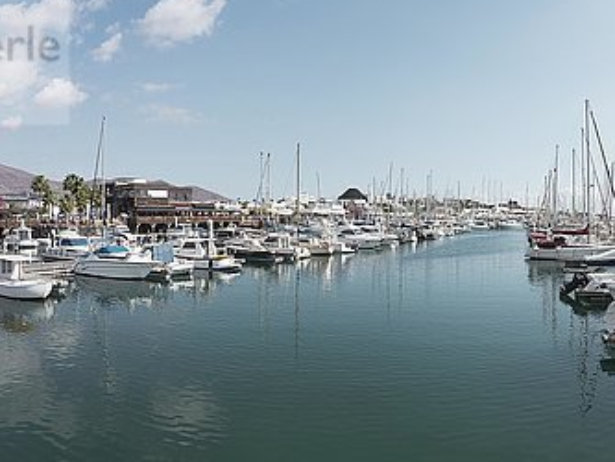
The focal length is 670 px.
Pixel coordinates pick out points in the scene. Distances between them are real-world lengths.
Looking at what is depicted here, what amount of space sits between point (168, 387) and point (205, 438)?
5432mm

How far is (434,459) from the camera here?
627 inches

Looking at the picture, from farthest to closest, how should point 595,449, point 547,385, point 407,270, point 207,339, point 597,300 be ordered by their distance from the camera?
point 407,270
point 597,300
point 207,339
point 547,385
point 595,449

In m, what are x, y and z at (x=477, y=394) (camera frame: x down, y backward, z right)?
(5.17, -20.94, 5.38)

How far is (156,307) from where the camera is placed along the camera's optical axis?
41.3 m

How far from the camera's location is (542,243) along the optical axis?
69265 millimetres

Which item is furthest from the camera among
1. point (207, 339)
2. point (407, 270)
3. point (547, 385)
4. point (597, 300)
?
point (407, 270)

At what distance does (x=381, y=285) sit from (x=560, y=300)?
14.3 metres

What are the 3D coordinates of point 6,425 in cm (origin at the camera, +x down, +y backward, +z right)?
(539, -1908, -830)

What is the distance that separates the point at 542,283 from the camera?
50457mm

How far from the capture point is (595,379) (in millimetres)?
22572

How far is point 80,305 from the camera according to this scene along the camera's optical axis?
42.1 meters

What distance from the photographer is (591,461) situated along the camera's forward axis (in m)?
15.7

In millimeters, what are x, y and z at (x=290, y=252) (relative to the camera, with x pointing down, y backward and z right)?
(2292, -72338, -1726)

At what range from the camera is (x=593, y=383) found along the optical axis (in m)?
22.1

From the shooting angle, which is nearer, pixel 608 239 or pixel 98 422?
pixel 98 422

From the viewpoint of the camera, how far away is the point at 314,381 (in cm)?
2315

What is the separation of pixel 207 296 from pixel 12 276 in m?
12.5

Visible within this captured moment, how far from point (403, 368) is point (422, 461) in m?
8.68

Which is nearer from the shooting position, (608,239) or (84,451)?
(84,451)

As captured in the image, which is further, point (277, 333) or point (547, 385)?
point (277, 333)

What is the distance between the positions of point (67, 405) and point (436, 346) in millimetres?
14734

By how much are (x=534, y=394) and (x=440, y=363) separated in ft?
15.3
